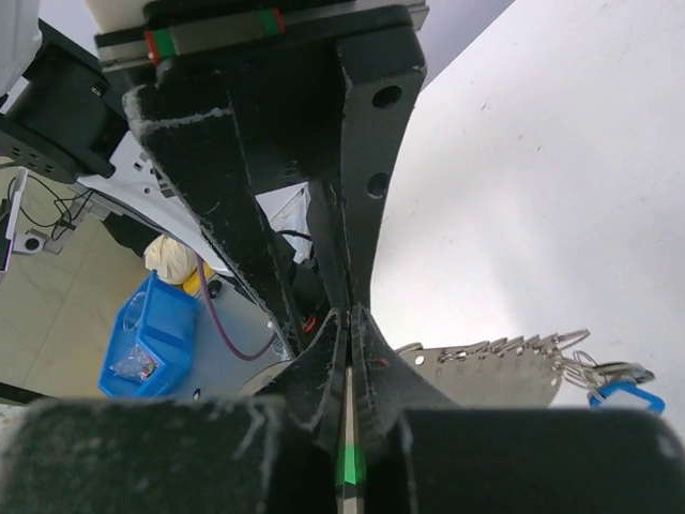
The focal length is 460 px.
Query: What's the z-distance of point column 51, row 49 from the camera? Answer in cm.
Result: around 35.7 cm
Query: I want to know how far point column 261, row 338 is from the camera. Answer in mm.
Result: around 714 mm
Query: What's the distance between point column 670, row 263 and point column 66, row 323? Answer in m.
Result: around 2.951 m
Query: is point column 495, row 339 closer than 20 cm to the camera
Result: nope
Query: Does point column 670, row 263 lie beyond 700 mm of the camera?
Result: nope
